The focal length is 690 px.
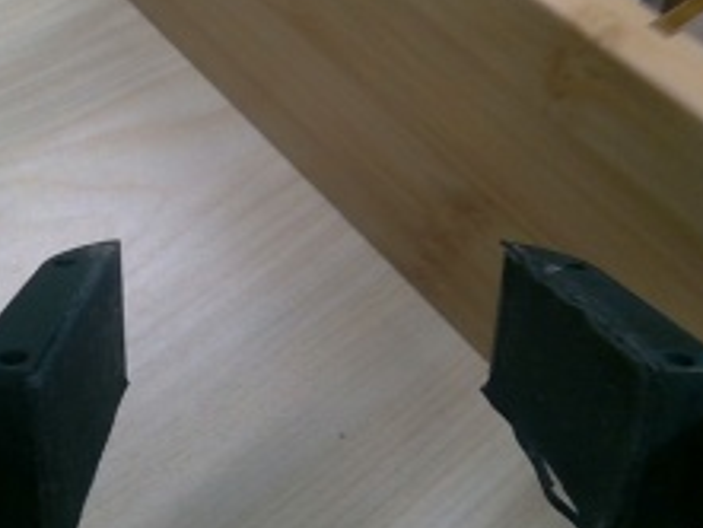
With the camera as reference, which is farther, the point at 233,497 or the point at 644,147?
the point at 233,497

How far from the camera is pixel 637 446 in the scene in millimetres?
73

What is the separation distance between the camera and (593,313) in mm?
81

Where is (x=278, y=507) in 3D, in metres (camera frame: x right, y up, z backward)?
(-0.014, -0.046, -0.129)

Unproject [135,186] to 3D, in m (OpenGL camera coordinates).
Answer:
(-0.052, 0.019, -0.162)

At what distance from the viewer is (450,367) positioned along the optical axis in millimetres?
153

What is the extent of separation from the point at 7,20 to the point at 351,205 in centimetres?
11.3

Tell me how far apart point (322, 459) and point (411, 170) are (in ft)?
0.197

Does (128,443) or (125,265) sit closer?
(128,443)

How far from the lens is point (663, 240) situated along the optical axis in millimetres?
108

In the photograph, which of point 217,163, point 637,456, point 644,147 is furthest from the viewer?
point 217,163

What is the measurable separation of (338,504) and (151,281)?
0.061m

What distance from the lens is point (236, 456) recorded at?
0.133 meters

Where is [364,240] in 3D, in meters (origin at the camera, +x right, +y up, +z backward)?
(0.002, 0.006, -0.166)

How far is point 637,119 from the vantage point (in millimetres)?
100

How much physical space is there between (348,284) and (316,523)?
0.053 m

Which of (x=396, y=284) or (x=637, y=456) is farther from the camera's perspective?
(x=396, y=284)

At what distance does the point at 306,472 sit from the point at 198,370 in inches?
1.18

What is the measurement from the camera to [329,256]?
16.2cm

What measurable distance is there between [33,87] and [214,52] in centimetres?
4.9

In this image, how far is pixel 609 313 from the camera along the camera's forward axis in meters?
0.081

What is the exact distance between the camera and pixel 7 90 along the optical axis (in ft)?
0.556

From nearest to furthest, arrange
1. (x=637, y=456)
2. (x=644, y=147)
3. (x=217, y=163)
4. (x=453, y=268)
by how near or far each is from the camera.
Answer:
1. (x=637, y=456)
2. (x=644, y=147)
3. (x=453, y=268)
4. (x=217, y=163)
